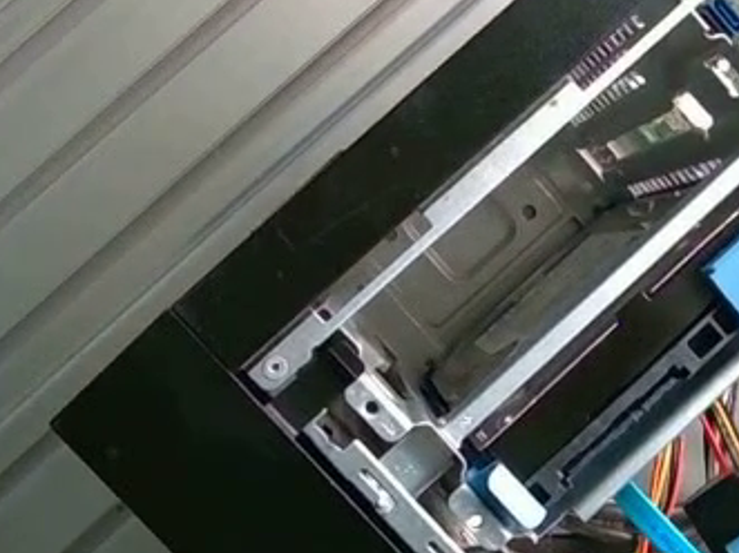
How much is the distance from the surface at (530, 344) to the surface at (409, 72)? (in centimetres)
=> approx 18.3 centimetres
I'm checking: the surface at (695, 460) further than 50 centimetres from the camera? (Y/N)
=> N
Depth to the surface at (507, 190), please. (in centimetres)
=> I'd say 35.6 centimetres.
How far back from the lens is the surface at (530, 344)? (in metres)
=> It's about 0.209 metres away.
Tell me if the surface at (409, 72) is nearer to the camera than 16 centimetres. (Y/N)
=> N
